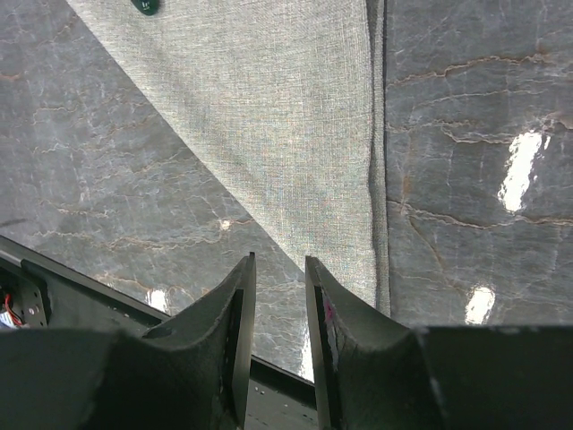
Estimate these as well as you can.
estimated depth of the spot at (571, 296): 15.5 centimeters
sensor-to-spot at (322, 48) distance: 17.4 centimeters
depth at the spot at (146, 174): 26.3 centimeters
straight-line distance the spot at (448, 128) to the spot at (198, 189): 16.0 centimeters
viewer distance to the spot at (456, 203): 16.7 centimeters
sensor-to-spot at (198, 189) distance: 24.3 centimeters
estimated depth of the spot at (448, 128): 15.9 centimeters
